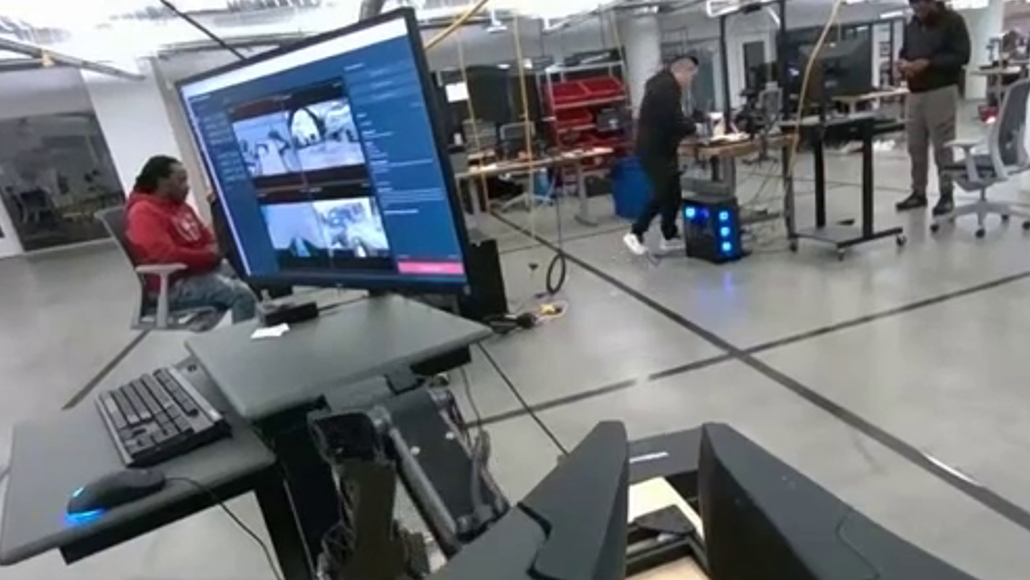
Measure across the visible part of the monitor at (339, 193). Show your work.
True size ≈ 41.3 cm
Edge pixels: (295, 44), (367, 288)
Size in the image = √((367 - 295)² + (288 - 44)²) = 254 px
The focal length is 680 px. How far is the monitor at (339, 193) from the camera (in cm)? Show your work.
Distance from the camera = focal length · true size / size in the image = 680 · 41.3 / 254 = 110.6 cm
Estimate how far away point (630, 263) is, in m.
5.46
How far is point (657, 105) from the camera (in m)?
4.89
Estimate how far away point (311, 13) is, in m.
5.10
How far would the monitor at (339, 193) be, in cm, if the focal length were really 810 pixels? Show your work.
Distance from the camera = focal length · true size / size in the image = 810 · 41.3 / 254 = 131.7 cm
